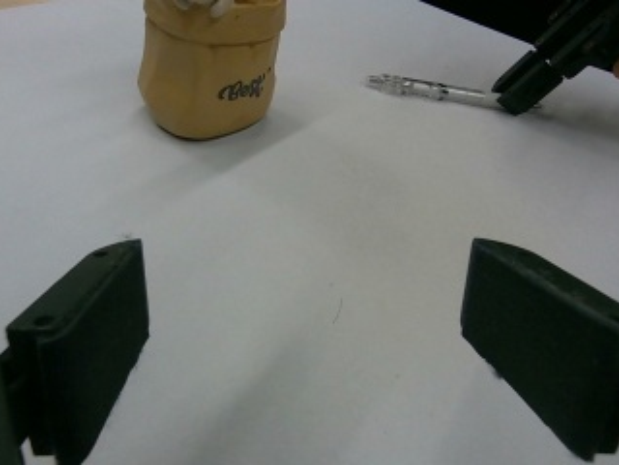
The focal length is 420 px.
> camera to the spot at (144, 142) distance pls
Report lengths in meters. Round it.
The spot at (144, 142) sits about 0.24 m away.
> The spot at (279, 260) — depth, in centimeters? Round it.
It's 20 cm away.
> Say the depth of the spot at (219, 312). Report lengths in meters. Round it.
Around 0.17 m.
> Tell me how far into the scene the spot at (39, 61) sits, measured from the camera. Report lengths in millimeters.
Depth: 283 mm.
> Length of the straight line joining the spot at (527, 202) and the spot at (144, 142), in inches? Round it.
Around 9 in, point to point.
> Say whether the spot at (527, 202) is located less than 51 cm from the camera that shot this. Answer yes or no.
Yes
